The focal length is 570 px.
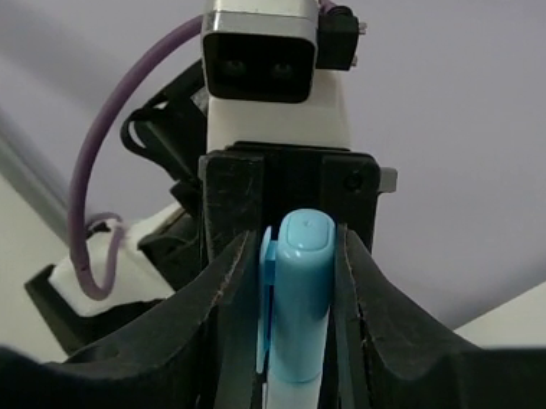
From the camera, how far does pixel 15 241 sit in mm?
792

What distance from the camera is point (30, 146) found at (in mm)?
774

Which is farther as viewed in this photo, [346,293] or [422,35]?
[422,35]

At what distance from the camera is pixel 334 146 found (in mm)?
226

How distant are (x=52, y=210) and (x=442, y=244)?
50.9cm

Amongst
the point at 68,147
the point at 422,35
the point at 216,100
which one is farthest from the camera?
the point at 68,147

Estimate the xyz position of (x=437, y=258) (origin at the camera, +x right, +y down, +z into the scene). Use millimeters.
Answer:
(214, 70, 733)

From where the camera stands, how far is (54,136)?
761mm

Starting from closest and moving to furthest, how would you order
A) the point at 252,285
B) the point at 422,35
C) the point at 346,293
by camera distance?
the point at 346,293, the point at 252,285, the point at 422,35

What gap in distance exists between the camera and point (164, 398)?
6.3 cm

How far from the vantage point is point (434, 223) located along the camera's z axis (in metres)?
0.713

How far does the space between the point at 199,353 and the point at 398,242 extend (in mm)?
676

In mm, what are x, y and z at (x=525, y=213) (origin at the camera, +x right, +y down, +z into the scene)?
(312, 12, 682)

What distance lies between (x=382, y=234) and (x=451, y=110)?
0.183 metres

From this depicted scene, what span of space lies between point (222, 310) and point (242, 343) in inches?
0.89

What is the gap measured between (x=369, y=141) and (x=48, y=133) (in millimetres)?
418

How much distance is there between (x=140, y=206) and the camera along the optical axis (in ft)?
2.347

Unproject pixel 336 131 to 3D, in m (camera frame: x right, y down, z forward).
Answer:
(0.026, -0.029, 0.228)

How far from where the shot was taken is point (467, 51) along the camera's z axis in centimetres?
61.6

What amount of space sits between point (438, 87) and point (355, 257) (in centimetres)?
56.5

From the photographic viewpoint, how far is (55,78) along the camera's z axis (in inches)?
28.55

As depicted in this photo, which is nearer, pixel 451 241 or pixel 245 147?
pixel 245 147

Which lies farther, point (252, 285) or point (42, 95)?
point (42, 95)
